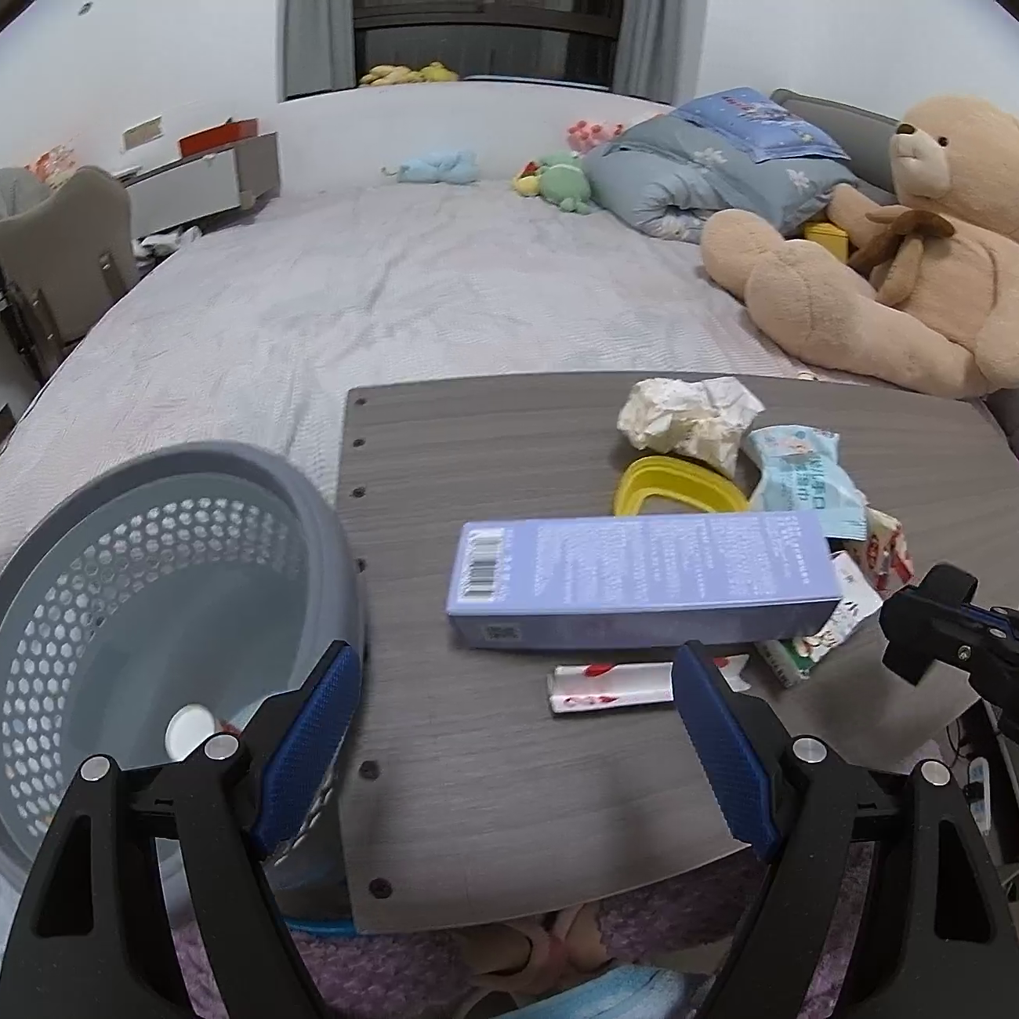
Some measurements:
Input: Is a rightward move in the image the correct choice for getting from the flat red-white wrapper to the white cap at (188, 729)?
[A] yes
[B] no
Output: [B]
Input: Were the white cap at (188, 729) swapped with the flat red-white wrapper, would the white cap at (188, 729) move toward the left side of the frame?
[A] no
[B] yes
Output: [A]
Input: A robot must accept the correct claim about distance to the camera. Which does it accept: the white cap at (188, 729) is nearer or the flat red-white wrapper is nearer?
[A] the white cap is nearer
[B] the flat red-white wrapper is nearer
Output: [B]
